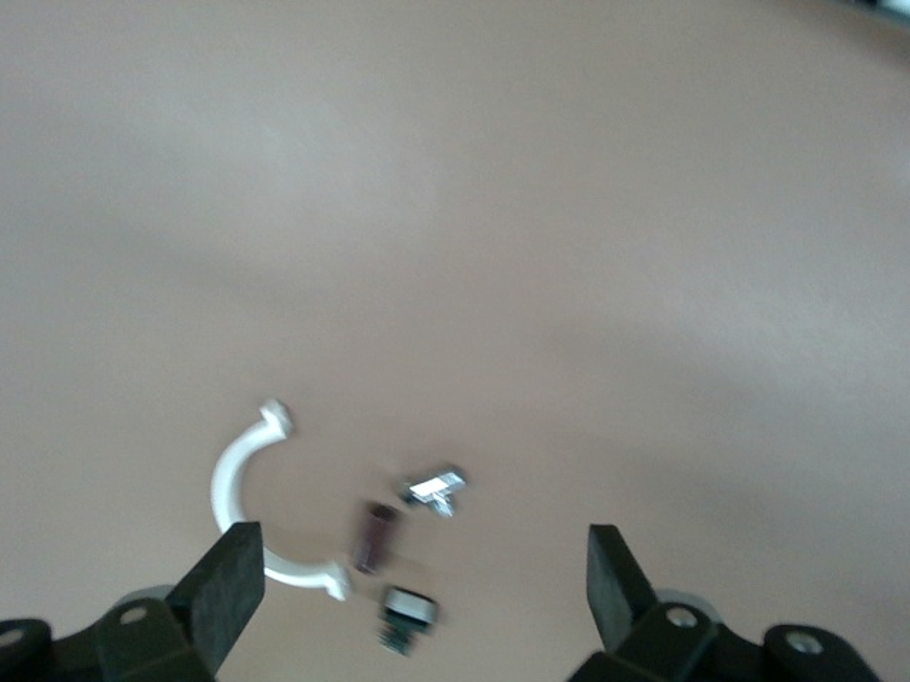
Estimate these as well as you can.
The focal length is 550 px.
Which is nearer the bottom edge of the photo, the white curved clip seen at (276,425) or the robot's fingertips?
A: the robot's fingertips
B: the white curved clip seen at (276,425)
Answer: A
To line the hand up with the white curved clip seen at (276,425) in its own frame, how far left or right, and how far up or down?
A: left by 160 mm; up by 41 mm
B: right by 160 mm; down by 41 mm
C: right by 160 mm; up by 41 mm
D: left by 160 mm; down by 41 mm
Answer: D
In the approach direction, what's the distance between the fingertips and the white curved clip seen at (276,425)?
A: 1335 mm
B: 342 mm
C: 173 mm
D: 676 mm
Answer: B
